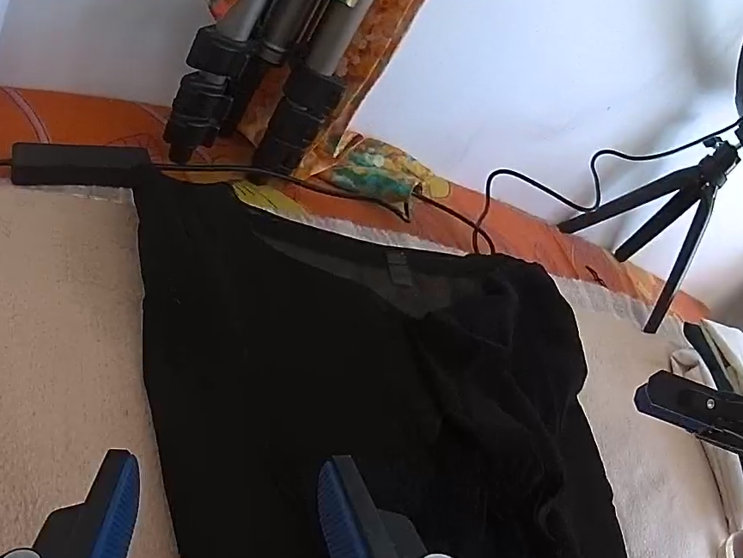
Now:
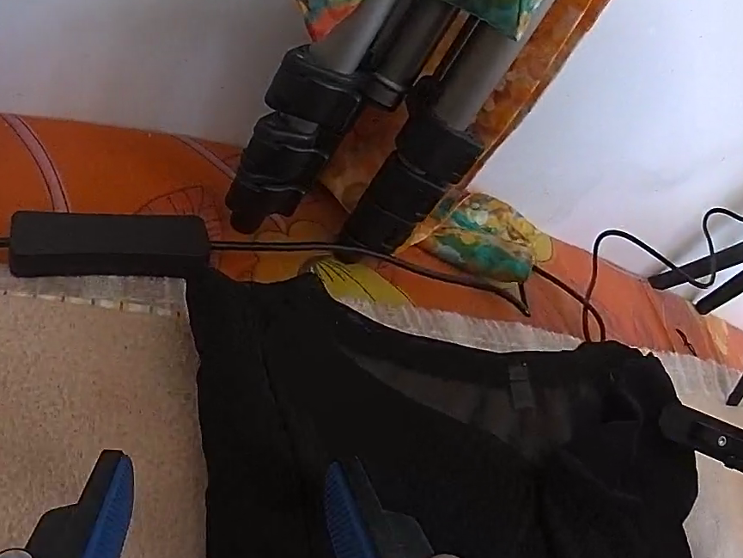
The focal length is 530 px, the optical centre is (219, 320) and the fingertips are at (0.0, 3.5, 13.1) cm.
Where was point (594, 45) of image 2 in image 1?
[451, 12]
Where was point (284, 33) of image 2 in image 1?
[198, 18]
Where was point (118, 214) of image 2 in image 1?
[86, 145]
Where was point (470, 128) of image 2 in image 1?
[339, 75]
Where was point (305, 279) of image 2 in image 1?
[222, 186]
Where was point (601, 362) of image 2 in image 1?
[486, 265]
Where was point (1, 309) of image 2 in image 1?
[4, 198]
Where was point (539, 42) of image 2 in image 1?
[390, 10]
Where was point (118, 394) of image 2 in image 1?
[85, 244]
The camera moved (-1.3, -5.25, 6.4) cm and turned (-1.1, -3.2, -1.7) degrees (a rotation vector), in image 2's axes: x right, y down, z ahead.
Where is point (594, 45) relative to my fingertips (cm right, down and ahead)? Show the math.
Same point in image 1: (451, 12)
Lens distortion: too large to triangulate
Estimated depth ≈ 16.7 cm
Right of the camera ≈ 16.7 cm
Down from the camera ≈ -12.2 cm
From the fingertips = (right, down, depth) - fingertips = (16.7, -12.2, 16.7) - (0.0, 3.5, 13.1) = (16.7, -15.7, 3.6) cm
Would the fingertips close on that exact spot? no
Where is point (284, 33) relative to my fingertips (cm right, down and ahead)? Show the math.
Same point in image 1: (198, 18)
Lens distortion: too large to triangulate
Estimated depth ≈ 18.0 cm
Right of the camera ≈ 2.5 cm
Down from the camera ≈ -11.0 cm
From the fingertips = (right, down, depth) - fingertips = (2.5, -11.0, 18.0) - (0.0, 3.5, 13.1) = (2.5, -14.5, 4.9) cm
Would the fingertips close on that exact spot? no
